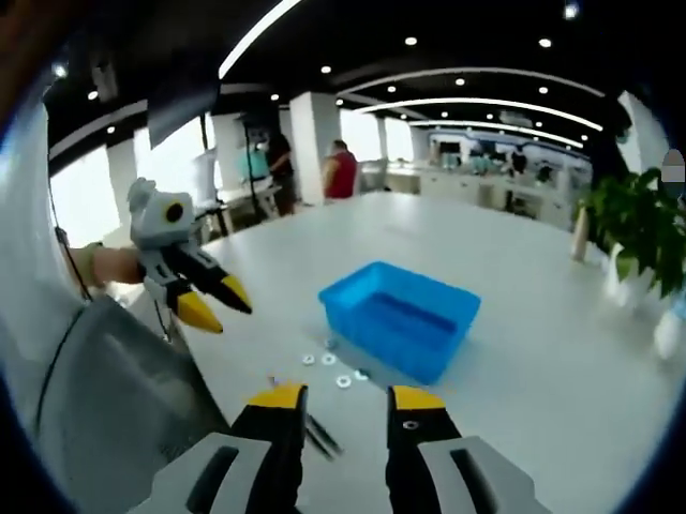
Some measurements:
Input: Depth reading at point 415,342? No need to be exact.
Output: 26 cm.
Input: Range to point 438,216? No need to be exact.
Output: 74 cm.
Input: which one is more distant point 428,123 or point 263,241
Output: Point 428,123.
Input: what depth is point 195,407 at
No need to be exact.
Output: 19 cm.
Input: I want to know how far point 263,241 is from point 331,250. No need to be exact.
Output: 24 cm.
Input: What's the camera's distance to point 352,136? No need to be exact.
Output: 428 cm.
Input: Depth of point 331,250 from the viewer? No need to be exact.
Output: 54 cm.
